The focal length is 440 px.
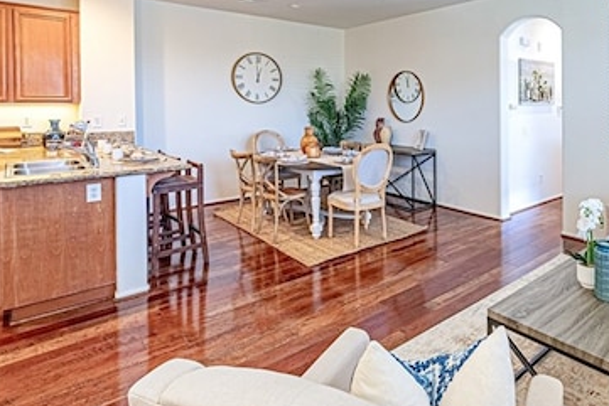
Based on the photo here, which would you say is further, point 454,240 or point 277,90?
point 277,90

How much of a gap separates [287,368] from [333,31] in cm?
566

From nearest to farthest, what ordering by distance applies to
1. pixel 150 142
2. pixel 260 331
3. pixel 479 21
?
pixel 260 331 < pixel 479 21 < pixel 150 142

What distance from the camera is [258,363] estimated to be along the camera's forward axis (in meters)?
2.57

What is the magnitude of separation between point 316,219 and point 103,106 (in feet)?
8.35

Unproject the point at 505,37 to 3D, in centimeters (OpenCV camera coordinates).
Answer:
(230, -189, 448)

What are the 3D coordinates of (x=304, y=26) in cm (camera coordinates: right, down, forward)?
(2, -271, 652)

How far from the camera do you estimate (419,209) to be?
5698mm

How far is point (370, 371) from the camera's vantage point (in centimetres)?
103

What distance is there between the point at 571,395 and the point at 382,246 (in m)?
2.36

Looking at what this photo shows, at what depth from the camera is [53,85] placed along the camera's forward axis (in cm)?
493

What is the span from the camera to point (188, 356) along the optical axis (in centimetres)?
274

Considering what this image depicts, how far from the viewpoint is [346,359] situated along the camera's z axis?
137cm

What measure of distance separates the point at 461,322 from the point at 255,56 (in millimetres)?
4849

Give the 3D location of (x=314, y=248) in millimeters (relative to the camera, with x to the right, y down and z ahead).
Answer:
(138, 405, 4274)

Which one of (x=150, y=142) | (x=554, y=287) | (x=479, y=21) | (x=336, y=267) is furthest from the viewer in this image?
(x=150, y=142)

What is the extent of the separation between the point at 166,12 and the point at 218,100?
1229mm

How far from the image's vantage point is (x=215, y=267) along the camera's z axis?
4.01 metres

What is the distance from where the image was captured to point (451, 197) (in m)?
5.52

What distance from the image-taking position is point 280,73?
6.51 metres

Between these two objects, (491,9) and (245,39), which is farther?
(245,39)

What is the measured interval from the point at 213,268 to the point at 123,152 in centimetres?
137
